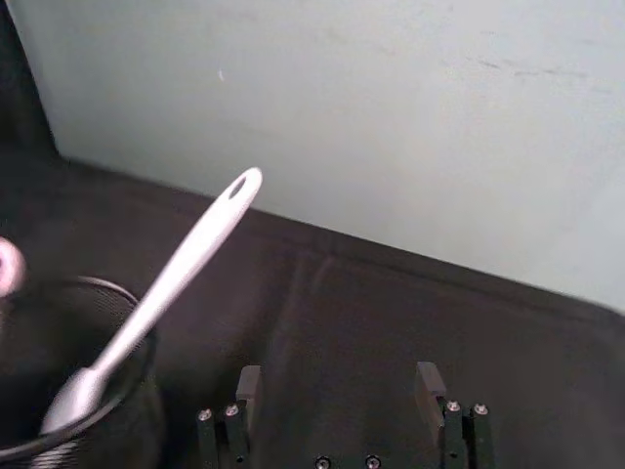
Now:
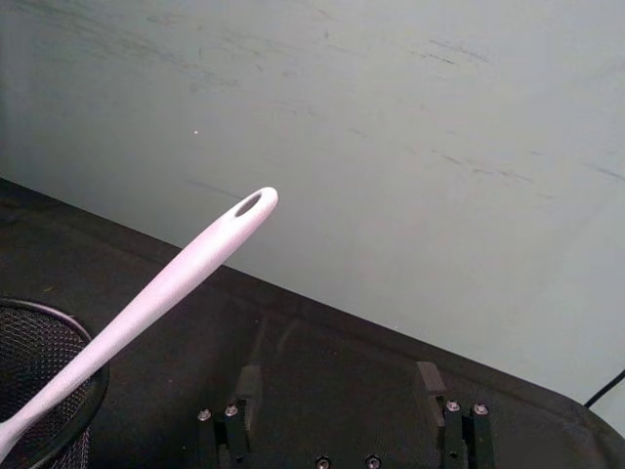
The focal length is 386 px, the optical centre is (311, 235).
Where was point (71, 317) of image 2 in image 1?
[120, 287]
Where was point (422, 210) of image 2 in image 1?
[460, 125]
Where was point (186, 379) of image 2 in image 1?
[234, 319]
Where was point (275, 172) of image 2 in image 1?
[303, 104]
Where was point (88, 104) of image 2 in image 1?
[113, 60]
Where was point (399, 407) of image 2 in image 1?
[430, 330]
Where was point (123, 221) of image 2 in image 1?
[168, 171]
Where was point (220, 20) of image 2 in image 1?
out of view
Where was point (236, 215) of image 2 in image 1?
[229, 197]
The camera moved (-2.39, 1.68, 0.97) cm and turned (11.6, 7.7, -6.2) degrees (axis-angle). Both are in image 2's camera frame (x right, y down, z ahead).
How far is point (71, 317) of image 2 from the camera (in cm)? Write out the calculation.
Same point in image 1: (120, 287)
Lens distortion: small
With the camera's turn undone = (120, 287) rotated by (-11.6, -7.7, 6.2) degrees = (29, 351)
Disparity in x = 29 - 71 = -42 px
Pixels from centre = 29 - 311 = -282 px
Depth = (focal length * move right - pixels from centre * move ahead) / disparity = (386 * (-2.39) - (-282) * 0.97) / (-42) = (-922.54 - (-273.54)) / (-42) = -649 / (-42) = 15.5 cm
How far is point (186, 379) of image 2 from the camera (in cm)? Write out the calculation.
Same point in image 1: (234, 319)
Lens distortion: small
With the camera's turn undone = (234, 319) rotated by (-11.6, -7.7, 6.2) degrees = (157, 398)
Disparity in x = 157 - 186 = -29 px
Pixels from centre = 157 - 311 = -154 px
Depth = (focal length * move right - pixels from centre * move ahead) / disparity = (386 * (-2.39) - (-154) * 0.97) / (-29) = (-922.54 - (-149.38)) / (-29) = -773.16 / (-29) = 26.7 cm
